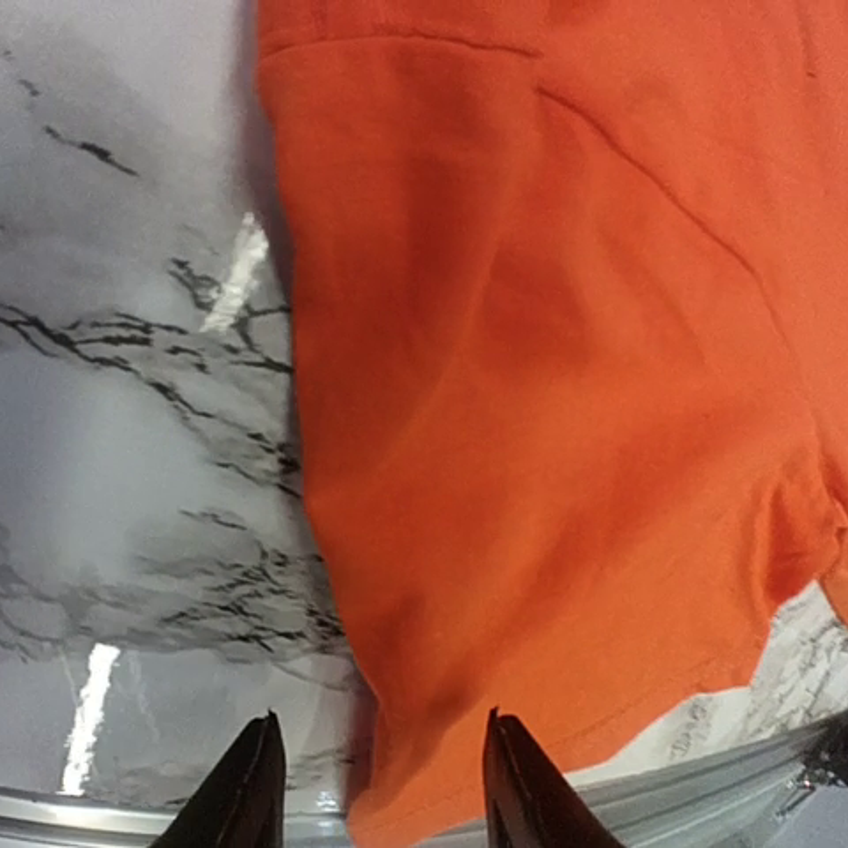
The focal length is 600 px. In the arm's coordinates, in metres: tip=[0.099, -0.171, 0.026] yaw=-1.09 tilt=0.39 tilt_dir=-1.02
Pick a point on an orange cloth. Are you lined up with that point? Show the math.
Orange cloth: pixel (612, 287)
Going straight down, the gripper lands at: (343, 669)
Gap right in the image ≈ 0.054 m
Gap up in the image ≈ 0.070 m
Image right, in the arm's axes = (cos(yaw), sin(yaw)) = (cos(-1.09), sin(-1.09)) = (0.462, -0.887)
Image up, in the arm's axes = (-sin(yaw), cos(yaw)) = (0.887, 0.462)
Move = gap right × image right + gap up × image up = 0.054 × (0.462, -0.887) + 0.070 × (0.887, 0.462) = (0.087, -0.016) m
Goal = tip + move = (0.099, -0.171) + (0.087, -0.016) = (0.186, -0.187) m
Distance to move = √(0.087² + (-0.016)²) = 0.088 m
Lined up (within 0.02 m)? 0.088 ≥ 0.02, so no
